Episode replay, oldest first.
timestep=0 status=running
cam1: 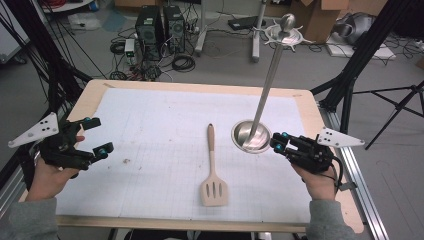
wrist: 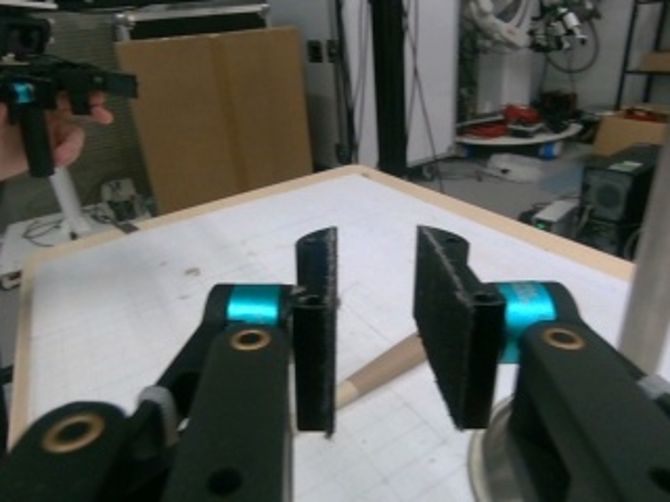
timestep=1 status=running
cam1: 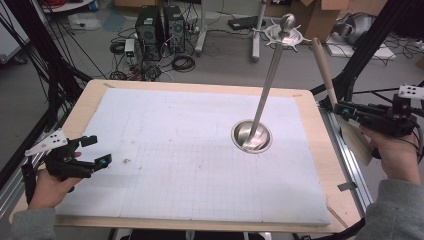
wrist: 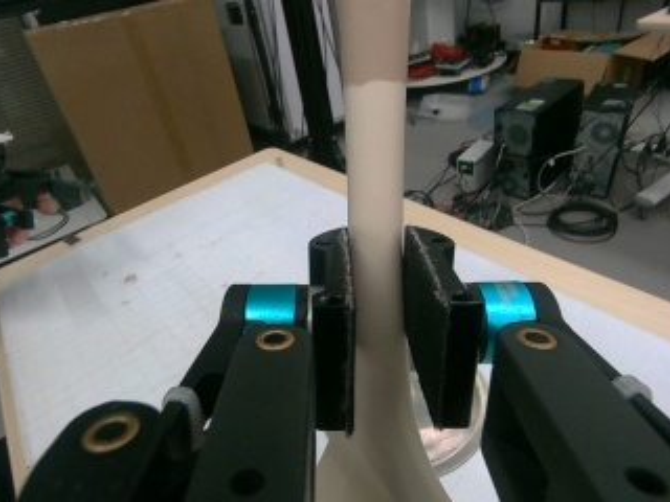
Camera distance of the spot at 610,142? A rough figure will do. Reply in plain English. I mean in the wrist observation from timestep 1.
160 centimetres.

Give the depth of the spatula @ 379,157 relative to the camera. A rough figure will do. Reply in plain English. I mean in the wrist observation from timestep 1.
10 centimetres.

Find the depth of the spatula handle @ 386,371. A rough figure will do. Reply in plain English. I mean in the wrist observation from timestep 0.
Looks like 34 centimetres.

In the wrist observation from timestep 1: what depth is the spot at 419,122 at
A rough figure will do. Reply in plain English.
Estimated at 268 centimetres.

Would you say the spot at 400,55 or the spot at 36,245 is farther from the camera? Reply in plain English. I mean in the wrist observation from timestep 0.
The spot at 36,245 is the more distant one.

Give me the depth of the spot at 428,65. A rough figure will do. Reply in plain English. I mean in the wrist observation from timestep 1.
It's about 288 centimetres away.

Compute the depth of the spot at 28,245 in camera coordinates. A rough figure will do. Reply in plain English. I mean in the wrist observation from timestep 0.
I'd say 222 centimetres.

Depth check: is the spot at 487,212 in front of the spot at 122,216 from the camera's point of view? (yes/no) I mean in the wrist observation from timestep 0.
Yes

